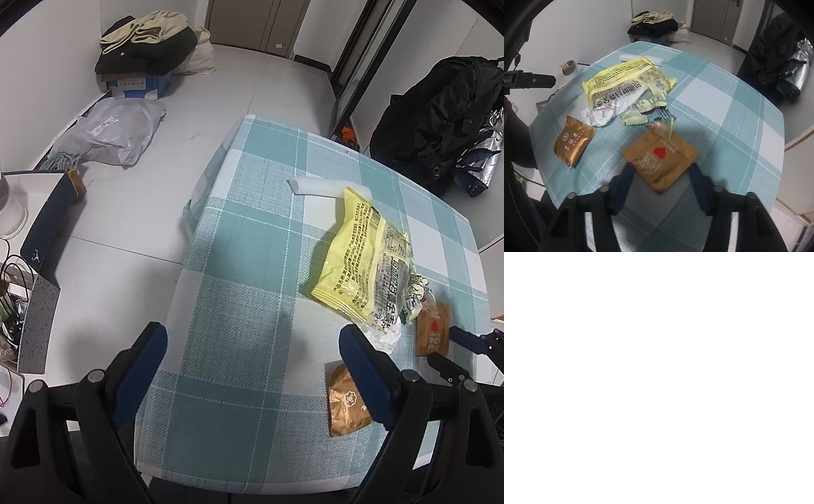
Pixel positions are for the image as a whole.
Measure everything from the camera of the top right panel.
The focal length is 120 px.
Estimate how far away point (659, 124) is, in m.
0.140
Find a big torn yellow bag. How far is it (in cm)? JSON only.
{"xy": [628, 81], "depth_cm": 15.4}
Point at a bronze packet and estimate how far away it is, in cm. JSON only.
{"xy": [571, 141], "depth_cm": 12.5}
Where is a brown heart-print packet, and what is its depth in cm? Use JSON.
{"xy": [660, 157], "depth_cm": 12.3}
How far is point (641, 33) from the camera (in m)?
0.795
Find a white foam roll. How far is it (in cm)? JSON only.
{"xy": [654, 60], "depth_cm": 19.2}
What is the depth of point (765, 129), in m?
0.142
